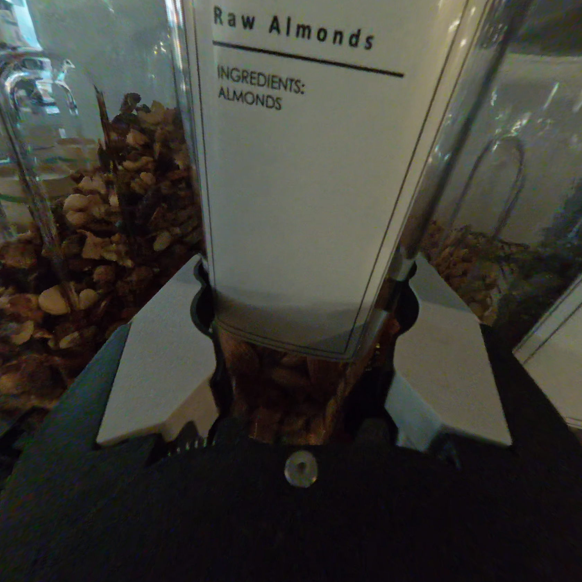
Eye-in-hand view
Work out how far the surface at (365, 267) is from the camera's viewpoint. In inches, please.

3.0 inches

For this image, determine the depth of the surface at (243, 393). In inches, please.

5.7 inches

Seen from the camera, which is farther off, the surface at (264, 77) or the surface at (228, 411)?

The surface at (228, 411)

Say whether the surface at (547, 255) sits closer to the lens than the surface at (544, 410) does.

No

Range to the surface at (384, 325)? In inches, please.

4.3 inches

